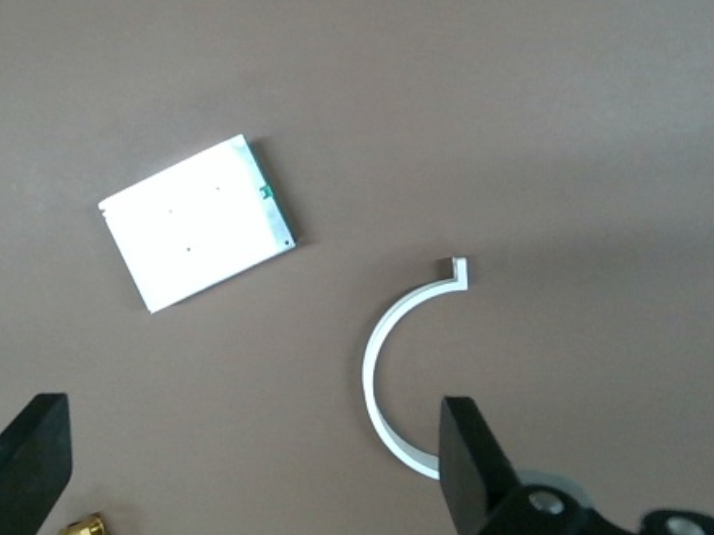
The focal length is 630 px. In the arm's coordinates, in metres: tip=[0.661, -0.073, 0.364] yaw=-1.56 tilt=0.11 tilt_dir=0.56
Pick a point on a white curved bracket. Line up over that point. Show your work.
White curved bracket: at (424, 462)
Where the gripper would land: (309, 270)
Offset right in the image ~ 0.092 m
Offset up in the image ~ -0.158 m
Image right, in the arm's axes = (cos(yaw), sin(yaw)) = (cos(-1.56), sin(-1.56)) = (0.011, -1.000)
Image up, in the arm's axes = (-sin(yaw), cos(yaw)) = (1.000, 0.011)
Move = offset right * image right + offset up * image up = 0.092 * (0.011, -1.000) + (-0.158) * (1.000, 0.011) = (-0.157, -0.094) m
Target = tip + move = (0.661, -0.073) + (-0.157, -0.094) = (0.504, -0.167) m
Length of the move = sqrt((-0.157)**2 + (-0.094)**2) = 0.183 m
Lined up before moving (within 0.02 m)? 0.183 >= 0.02, so no
